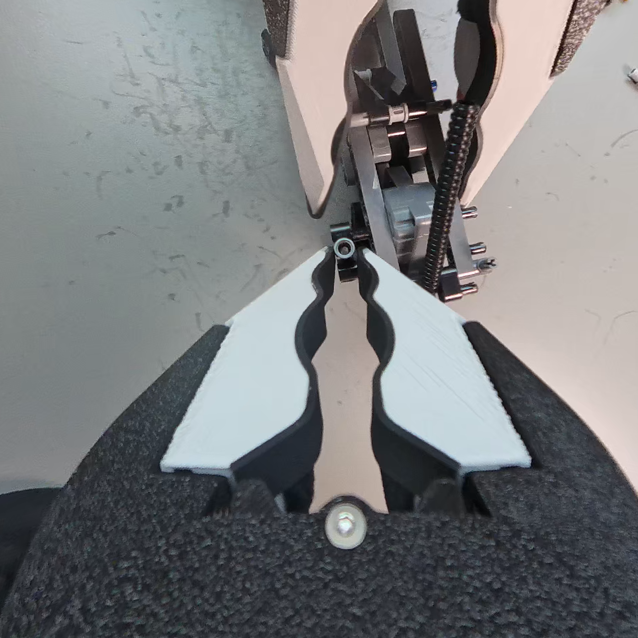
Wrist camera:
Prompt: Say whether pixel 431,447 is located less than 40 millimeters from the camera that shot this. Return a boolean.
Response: false

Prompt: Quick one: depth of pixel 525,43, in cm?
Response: 10 centimeters

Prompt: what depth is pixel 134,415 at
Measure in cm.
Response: 8 centimeters

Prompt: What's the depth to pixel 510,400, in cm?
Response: 7 centimeters

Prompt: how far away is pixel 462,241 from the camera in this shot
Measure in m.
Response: 0.15 meters

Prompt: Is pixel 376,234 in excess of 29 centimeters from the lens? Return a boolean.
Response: false

